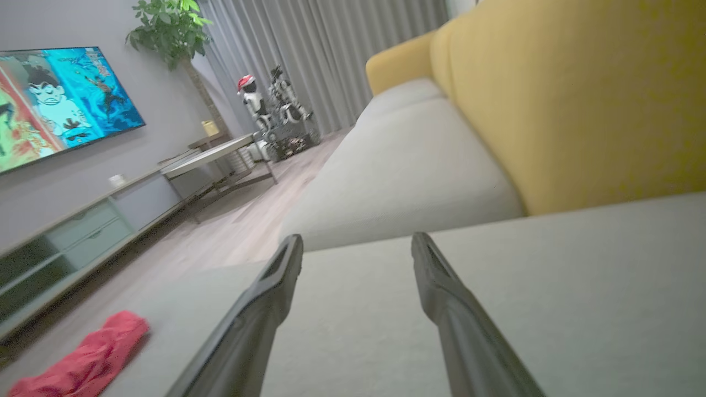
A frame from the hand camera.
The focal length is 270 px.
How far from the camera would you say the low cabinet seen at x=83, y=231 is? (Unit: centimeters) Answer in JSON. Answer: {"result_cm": 170.8}
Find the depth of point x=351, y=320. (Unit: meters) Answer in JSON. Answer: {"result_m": 0.295}
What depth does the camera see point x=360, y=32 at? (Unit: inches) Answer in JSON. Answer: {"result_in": 123.9}
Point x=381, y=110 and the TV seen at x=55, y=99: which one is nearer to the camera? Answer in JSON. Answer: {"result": "point x=381, y=110"}
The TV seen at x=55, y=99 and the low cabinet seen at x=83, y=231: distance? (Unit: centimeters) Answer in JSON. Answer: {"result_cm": 106.9}
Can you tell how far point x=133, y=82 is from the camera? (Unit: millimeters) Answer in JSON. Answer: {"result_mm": 2522}
